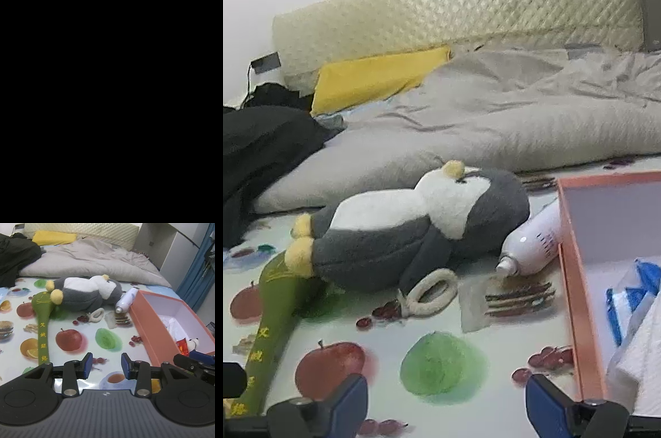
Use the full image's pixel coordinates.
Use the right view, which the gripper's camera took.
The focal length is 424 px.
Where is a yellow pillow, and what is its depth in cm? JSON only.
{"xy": [378, 75], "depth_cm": 169.2}
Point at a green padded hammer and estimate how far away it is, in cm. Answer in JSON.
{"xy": [275, 311], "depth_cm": 49.8}
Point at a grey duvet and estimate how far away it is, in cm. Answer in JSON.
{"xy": [531, 112], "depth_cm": 77.6}
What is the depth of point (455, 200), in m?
0.516
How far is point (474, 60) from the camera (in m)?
1.158
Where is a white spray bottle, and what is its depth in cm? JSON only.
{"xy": [534, 246], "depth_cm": 50.0}
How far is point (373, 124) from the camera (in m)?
1.054
